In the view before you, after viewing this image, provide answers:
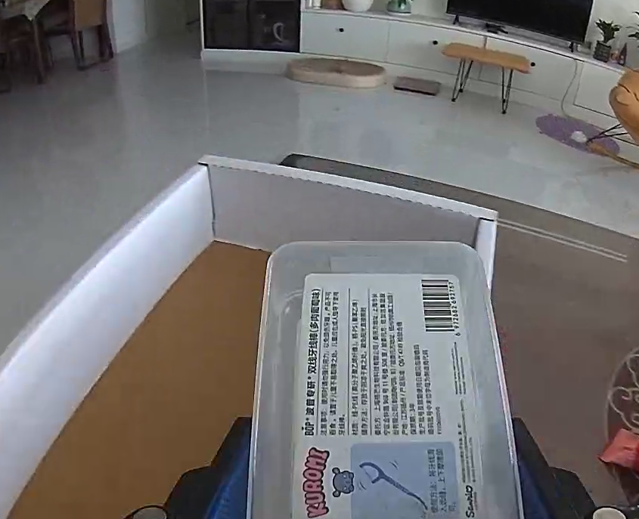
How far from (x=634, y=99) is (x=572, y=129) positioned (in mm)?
443

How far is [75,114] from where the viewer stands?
2329mm

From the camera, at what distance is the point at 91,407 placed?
1.050ft

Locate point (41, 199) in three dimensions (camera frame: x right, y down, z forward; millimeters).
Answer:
(-1100, -260, 1593)

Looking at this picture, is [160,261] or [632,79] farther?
[632,79]

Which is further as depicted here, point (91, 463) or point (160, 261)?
point (160, 261)

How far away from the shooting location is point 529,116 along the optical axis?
7.352ft

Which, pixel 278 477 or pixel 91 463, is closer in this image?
pixel 278 477

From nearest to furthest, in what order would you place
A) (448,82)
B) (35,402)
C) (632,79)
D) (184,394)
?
(35,402), (184,394), (632,79), (448,82)

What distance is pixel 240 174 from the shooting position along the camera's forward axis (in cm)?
42.6

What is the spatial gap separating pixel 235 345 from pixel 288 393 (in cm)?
29.0

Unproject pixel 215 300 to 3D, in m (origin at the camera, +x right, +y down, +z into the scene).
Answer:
(-0.095, 0.036, 0.414)

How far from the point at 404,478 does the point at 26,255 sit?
5.159 ft

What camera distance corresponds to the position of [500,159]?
5.920 feet

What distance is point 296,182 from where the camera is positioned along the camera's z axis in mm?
411

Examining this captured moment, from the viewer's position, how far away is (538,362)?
36.8 centimetres

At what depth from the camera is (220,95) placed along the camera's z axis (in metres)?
2.397

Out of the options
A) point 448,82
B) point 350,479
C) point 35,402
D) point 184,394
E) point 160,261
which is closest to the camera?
point 350,479

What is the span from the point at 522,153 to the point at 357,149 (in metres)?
0.726

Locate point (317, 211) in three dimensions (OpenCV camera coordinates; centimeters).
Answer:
(-0.2, -4.3, 42.0)

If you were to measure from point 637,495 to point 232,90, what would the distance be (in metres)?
2.589

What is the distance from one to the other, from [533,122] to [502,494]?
248.6 cm

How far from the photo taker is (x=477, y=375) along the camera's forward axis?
0.092m
